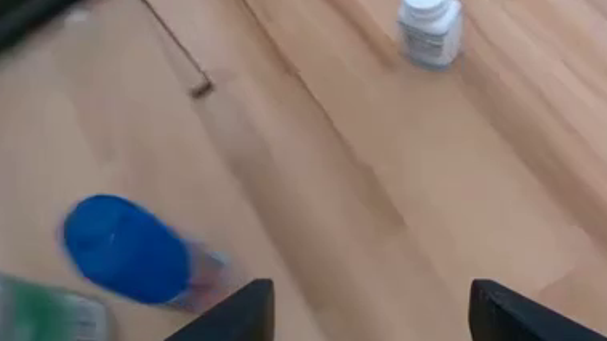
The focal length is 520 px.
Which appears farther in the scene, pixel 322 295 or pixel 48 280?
pixel 322 295

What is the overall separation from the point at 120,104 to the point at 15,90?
10.3 centimetres

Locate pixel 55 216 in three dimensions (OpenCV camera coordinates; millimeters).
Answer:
(-170, 32, 364)

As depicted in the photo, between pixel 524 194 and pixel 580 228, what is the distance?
0.166 ft

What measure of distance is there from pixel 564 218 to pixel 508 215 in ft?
0.142

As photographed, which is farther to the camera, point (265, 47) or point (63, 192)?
point (265, 47)

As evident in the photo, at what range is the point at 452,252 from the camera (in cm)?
42.2

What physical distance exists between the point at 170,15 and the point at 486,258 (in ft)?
1.453

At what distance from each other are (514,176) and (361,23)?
8.78 inches

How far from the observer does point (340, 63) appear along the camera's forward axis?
528 mm

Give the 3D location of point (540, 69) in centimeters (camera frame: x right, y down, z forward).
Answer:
(21.3, -9.0, 46.4)

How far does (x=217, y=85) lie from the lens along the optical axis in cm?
56.1

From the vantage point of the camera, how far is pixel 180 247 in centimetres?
24.5

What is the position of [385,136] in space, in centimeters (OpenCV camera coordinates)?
(7.6, -3.0, 48.2)

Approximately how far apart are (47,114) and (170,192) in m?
0.133

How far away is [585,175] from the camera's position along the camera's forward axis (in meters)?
0.416

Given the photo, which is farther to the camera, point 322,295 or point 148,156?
point 322,295

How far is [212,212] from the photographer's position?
0.329 m

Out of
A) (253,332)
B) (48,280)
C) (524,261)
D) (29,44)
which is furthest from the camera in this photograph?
(29,44)

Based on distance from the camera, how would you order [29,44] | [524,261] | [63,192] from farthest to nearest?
[29,44] → [524,261] → [63,192]

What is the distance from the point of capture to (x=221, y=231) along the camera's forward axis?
0.322m

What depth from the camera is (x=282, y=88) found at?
536 mm

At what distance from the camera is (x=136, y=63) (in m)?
0.397
